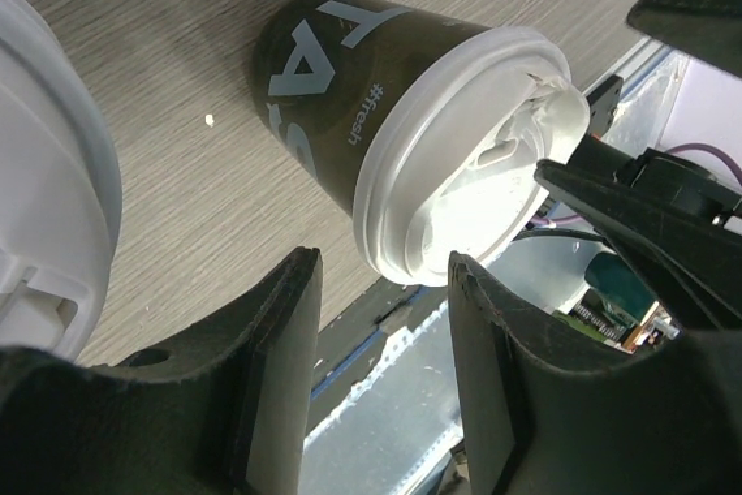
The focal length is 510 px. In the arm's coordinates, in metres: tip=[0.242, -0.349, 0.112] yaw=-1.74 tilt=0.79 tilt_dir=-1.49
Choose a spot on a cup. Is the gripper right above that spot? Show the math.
Cup: pixel (421, 115)
Going straight down, the gripper lands at: (382, 255)
Gap right in the image ≈ 0.013 m
Gap up in the image ≈ 0.043 m
Image right, in the arm's axes = (cos(yaw), sin(yaw)) = (cos(-1.74), sin(-1.74)) = (-0.168, -0.986)
Image up, in the arm's axes = (-sin(yaw), cos(yaw)) = (0.986, -0.168)
Move = gap right × image right + gap up × image up = 0.013 × (-0.168, -0.986) + 0.043 × (0.986, -0.168) = (0.040, -0.020) m
Goal = tip + move = (0.242, -0.349) + (0.040, -0.020) = (0.282, -0.369) m
Distance to move = √(0.040² + (-0.020)²) = 0.045 m
Lined up (within 0.02 m)? 0.045 ≥ 0.02, so no
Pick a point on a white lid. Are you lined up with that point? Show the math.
White lid: pixel (447, 184)
Going straight down, the gripper lands at: (382, 255)
Gap right in the image ≈ 0.013 m
Gap up in the image ≈ 0.027 m
Image right, in the arm's axes = (cos(yaw), sin(yaw)) = (cos(-1.74), sin(-1.74)) = (-0.168, -0.986)
Image up, in the arm's axes = (-sin(yaw), cos(yaw)) = (0.986, -0.168)
Move = gap right × image right + gap up × image up = 0.013 × (-0.168, -0.986) + 0.027 × (0.986, -0.168) = (0.024, -0.017) m
Goal = tip + move = (0.242, -0.349) + (0.024, -0.017) = (0.266, -0.366) m
Distance to move = √(0.024² + (-0.017)²) = 0.029 m
Lined up (within 0.02 m)? 0.029 ≥ 0.02, so no
